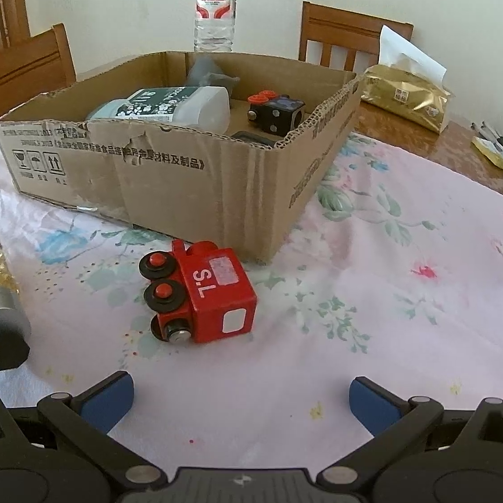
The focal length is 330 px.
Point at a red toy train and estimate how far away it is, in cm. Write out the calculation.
Pixel: (204, 298)
Edges: (145, 302), (248, 278)
Size in the image = √((248 - 145)² + (302 - 278)²) = 106 px
True size ≈ 4.9 cm
Distance = focal length × true size / size in the image = 330 × 4.9 / 106 = 15.3 cm
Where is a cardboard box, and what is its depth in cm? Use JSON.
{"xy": [182, 182], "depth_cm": 16.3}
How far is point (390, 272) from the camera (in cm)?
19.7
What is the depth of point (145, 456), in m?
0.13
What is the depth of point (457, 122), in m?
0.42
